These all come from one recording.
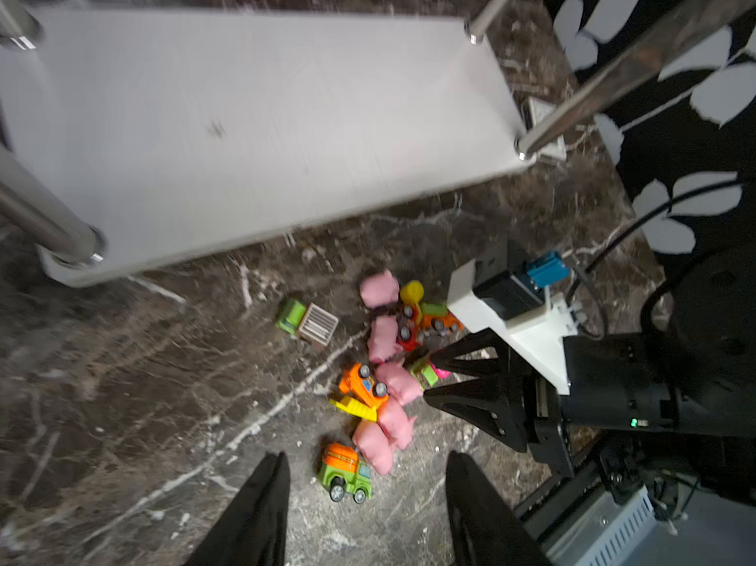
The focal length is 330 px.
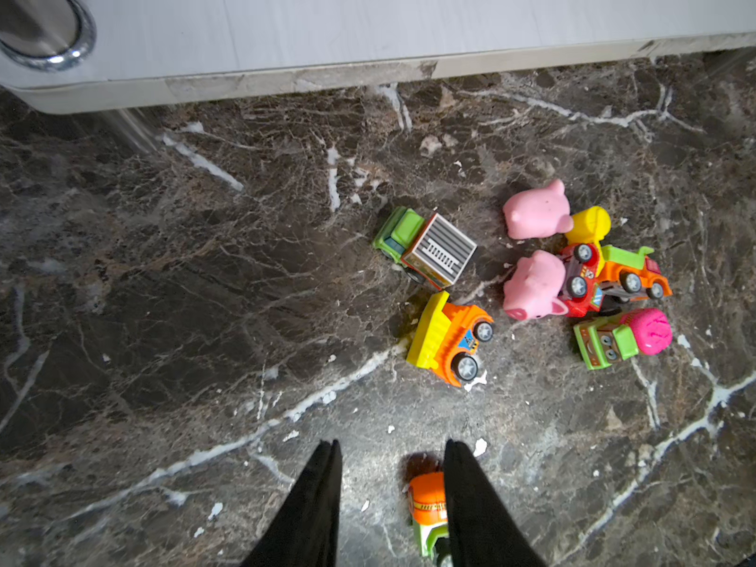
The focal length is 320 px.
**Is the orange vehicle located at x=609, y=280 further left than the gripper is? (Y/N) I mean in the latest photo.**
N

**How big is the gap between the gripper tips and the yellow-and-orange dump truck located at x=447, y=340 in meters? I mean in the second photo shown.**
Something like 0.091 m.

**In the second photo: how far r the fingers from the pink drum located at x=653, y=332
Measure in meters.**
approx 0.196 m

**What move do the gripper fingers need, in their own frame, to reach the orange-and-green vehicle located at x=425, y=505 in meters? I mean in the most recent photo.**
Travel 0.017 m right, 0.092 m down and 0.038 m forward.

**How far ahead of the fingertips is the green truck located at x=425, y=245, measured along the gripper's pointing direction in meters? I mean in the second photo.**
Estimated 0.096 m.

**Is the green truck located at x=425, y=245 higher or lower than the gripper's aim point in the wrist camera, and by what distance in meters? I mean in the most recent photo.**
Go 0.024 m up.

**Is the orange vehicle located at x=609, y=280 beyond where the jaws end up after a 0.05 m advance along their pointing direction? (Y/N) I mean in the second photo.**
Y

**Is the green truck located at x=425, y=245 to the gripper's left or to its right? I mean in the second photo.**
That's right.

